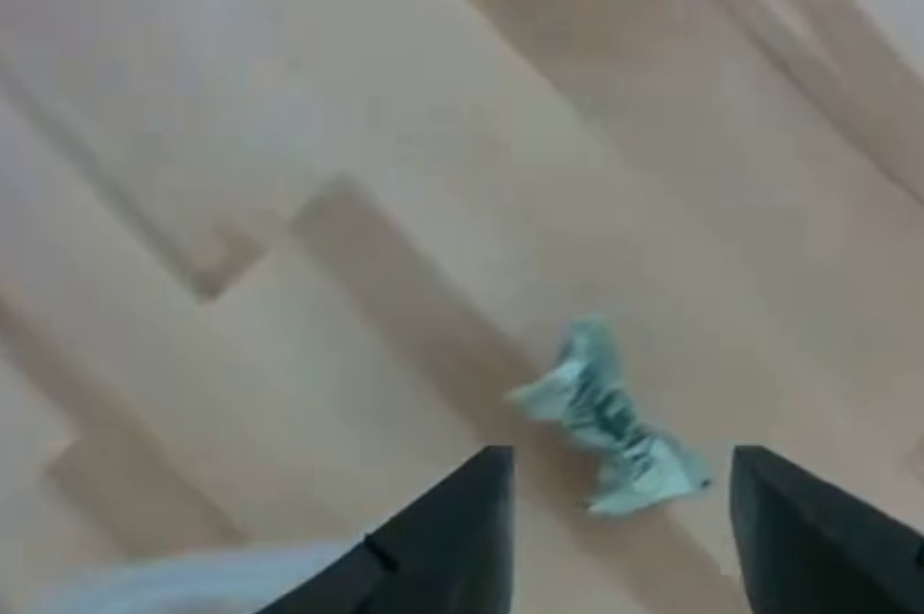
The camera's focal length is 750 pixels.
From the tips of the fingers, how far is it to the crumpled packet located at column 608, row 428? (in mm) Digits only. 44
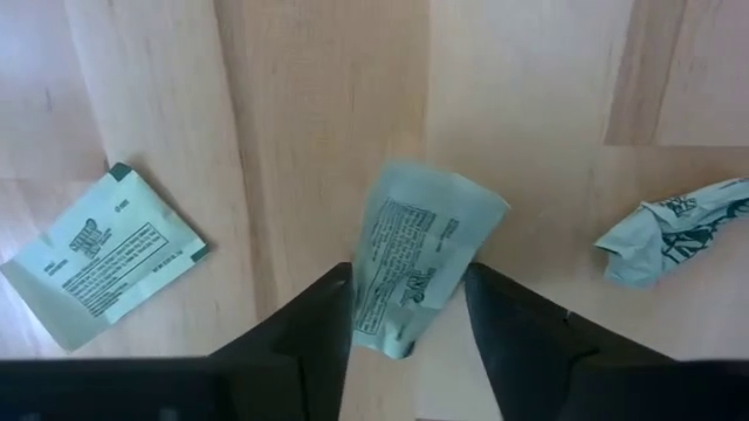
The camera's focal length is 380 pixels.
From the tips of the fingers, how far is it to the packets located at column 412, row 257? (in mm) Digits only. 9
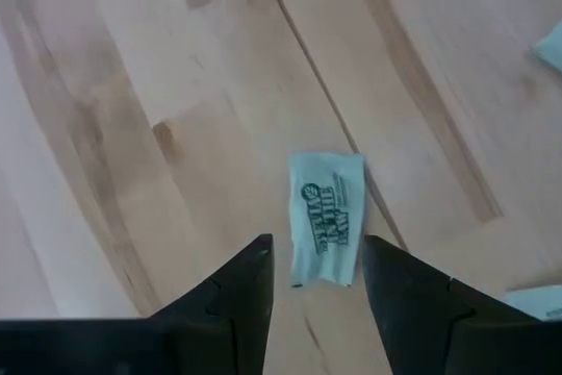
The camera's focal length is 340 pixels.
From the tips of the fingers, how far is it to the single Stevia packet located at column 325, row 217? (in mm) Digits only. 42
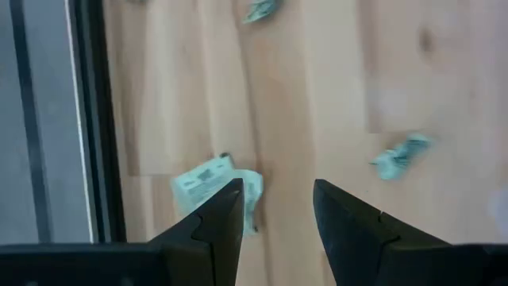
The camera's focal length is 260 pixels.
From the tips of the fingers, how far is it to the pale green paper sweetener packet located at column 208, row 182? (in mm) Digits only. 133
